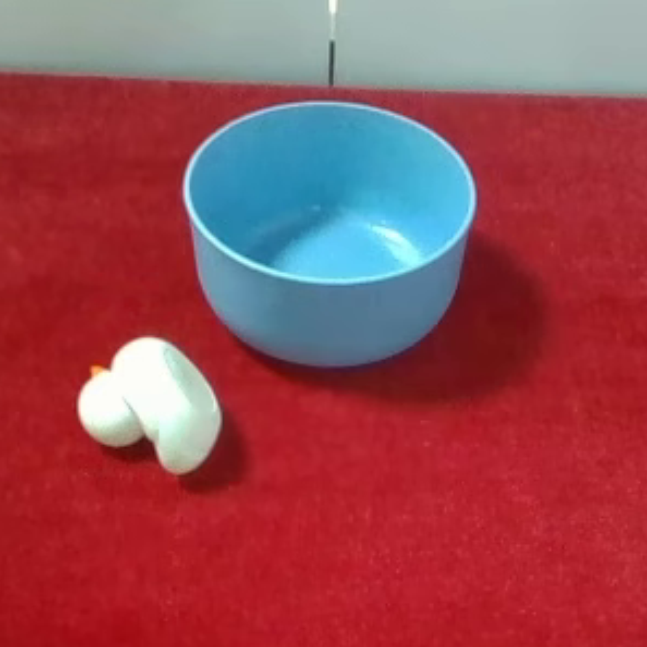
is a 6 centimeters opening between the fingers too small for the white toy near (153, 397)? No
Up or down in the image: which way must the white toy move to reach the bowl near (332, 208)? Up
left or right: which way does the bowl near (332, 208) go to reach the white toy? Left
